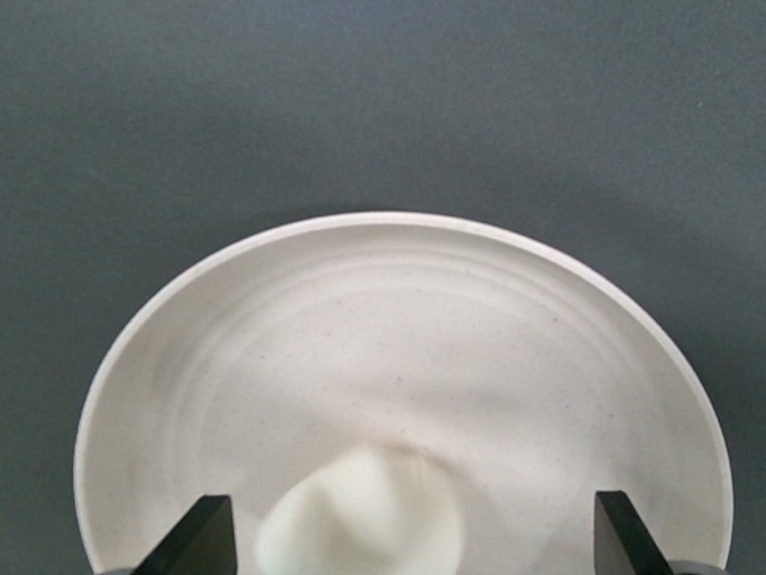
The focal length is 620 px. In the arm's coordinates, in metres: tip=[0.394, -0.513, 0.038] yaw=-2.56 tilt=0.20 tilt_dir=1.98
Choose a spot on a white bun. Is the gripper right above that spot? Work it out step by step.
White bun: pixel (365, 532)
Where the gripper would land: (429, 450)
Gap right in the image: about -0.023 m
Gap up in the image: about -0.031 m
Image right, in the arm's axes = (cos(yaw), sin(yaw)) = (cos(-2.56), sin(-2.56)) = (-0.836, -0.549)
Image up, in the arm's axes = (-sin(yaw), cos(yaw)) = (0.549, -0.836)
Move = gap right * image right + gap up * image up = -0.023 * (-0.836, -0.549) + (-0.031) * (0.549, -0.836) = (0.002, 0.039) m
Goal = tip + move = (0.394, -0.513) + (0.002, 0.039) = (0.396, -0.474) m
Length of the move = sqrt(0.002^2 + 0.039^2) = 0.039 m
Lined up (within 0.02 m)? 0.039 >= 0.02, so no
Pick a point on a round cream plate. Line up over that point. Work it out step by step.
Round cream plate: pixel (419, 239)
Where the gripper would land: (429, 450)
Gap right in the image: about 0.000 m
Gap up in the image: about 0.073 m
Image right, in the arm's axes = (cos(yaw), sin(yaw)) = (cos(-2.56), sin(-2.56)) = (-0.836, -0.549)
Image up, in the arm's axes = (-sin(yaw), cos(yaw)) = (0.549, -0.836)
Move = gap right * image right + gap up * image up = 0.000 * (-0.836, -0.549) + 0.073 * (0.549, -0.836) = (0.040, -0.061) m
Goal = tip + move = (0.394, -0.513) + (0.040, -0.061) = (0.434, -0.574) m
Length of the move = sqrt(0.040^2 + (-0.061)^2) = 0.073 m
Already lined up (within 0.02 m)? 0.073 >= 0.02, so no
